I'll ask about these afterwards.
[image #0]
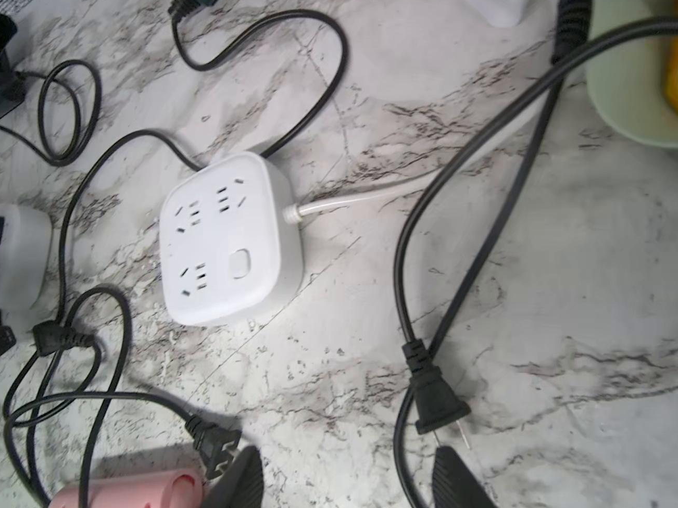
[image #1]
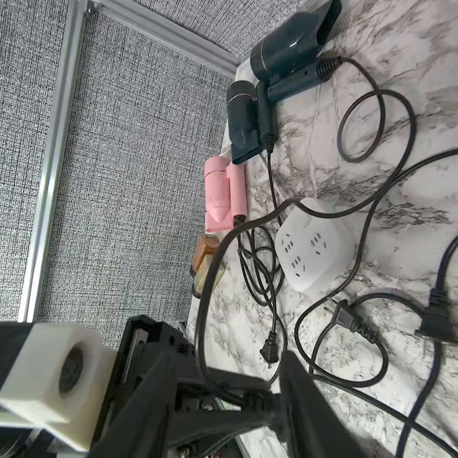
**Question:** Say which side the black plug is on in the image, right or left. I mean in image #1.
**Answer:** Right.

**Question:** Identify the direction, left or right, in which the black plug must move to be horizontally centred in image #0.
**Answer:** Right.

